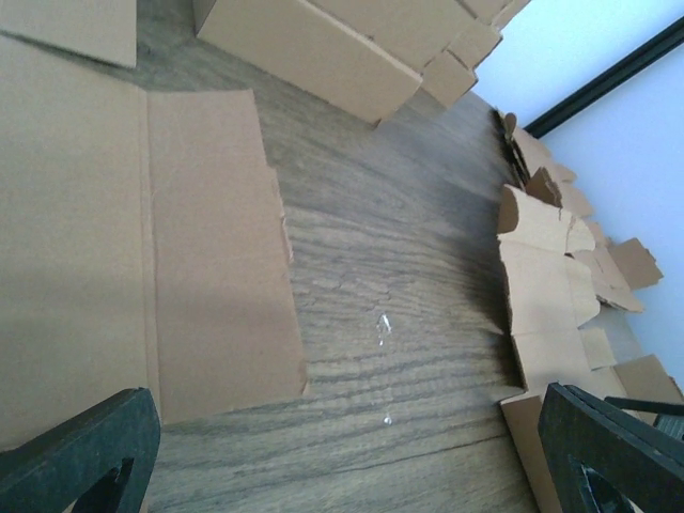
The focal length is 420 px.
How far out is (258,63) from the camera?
31.3 centimetres

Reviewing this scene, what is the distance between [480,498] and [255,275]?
0.666 feet

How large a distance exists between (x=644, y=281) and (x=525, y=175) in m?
0.289

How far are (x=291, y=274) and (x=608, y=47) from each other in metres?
0.826

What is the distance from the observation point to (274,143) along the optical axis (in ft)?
0.946

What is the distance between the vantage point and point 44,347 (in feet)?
0.475

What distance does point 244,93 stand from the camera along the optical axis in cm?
24.0

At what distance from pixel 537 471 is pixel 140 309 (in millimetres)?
283

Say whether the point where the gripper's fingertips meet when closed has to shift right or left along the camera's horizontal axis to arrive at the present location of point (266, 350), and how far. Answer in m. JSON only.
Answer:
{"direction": "left", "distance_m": 0.034}

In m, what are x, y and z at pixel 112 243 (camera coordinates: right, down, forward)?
(-0.099, -0.007, 0.177)

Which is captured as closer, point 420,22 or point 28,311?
point 28,311

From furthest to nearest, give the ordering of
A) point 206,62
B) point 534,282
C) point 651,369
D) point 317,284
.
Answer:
point 651,369
point 534,282
point 206,62
point 317,284

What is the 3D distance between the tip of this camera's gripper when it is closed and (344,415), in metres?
0.134

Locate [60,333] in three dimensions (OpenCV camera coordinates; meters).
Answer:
(-0.103, 0.027, 0.150)

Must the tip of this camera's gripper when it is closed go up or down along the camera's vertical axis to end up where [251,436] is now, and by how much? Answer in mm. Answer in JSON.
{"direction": "down", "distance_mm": 42}

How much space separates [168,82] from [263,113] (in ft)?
0.221

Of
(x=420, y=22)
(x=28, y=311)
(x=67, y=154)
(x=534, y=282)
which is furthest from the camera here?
(x=534, y=282)

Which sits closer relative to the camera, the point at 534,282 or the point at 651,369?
the point at 534,282

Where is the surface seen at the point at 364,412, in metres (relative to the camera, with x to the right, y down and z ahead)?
(0.010, 0.084, 0.231)

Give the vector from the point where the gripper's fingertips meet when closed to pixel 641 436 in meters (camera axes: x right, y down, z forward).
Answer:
(0.047, -0.006, -0.029)

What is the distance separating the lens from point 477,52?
20.61 inches

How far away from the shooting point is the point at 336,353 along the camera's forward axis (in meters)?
0.237

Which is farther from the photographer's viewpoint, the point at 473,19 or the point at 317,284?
the point at 473,19

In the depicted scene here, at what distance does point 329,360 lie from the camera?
0.758 feet

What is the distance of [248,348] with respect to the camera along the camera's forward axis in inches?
6.82

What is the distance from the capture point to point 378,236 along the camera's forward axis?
0.319m

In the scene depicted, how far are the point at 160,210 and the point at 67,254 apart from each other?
0.045 m
